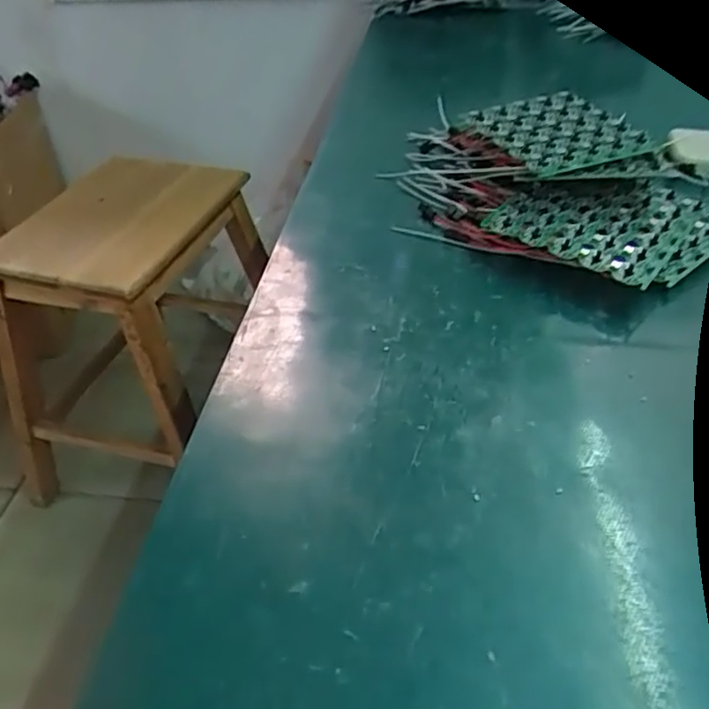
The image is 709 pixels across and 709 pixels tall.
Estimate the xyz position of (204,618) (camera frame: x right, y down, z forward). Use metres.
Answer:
(-0.062, 0.109, 0.268)

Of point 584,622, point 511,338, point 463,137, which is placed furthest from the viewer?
point 463,137

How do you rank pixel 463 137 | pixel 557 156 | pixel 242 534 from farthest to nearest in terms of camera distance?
pixel 463 137 → pixel 557 156 → pixel 242 534

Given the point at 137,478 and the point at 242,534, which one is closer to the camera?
the point at 242,534

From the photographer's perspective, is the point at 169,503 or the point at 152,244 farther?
the point at 152,244

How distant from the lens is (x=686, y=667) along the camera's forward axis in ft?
0.842

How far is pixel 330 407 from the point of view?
35.5cm

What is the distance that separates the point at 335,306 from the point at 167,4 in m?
1.110

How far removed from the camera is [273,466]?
0.326 metres

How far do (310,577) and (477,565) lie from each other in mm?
73

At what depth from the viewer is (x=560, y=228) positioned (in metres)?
0.449

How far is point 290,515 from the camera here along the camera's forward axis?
12.04 inches

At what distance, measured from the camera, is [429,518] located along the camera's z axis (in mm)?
304

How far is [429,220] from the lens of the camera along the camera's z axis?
0.513 m

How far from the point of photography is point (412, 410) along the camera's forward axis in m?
0.356

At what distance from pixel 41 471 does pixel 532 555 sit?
3.528 ft

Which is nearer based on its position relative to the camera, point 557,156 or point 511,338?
point 511,338

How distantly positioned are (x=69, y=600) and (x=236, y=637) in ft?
3.082

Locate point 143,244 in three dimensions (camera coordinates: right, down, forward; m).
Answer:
(-0.332, -0.173, 1.027)

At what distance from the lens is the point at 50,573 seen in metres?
1.096

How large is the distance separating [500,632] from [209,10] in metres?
1.337

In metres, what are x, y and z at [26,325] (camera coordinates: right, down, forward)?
(-0.719, -0.063, 1.434)

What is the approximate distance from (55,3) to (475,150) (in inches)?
49.08
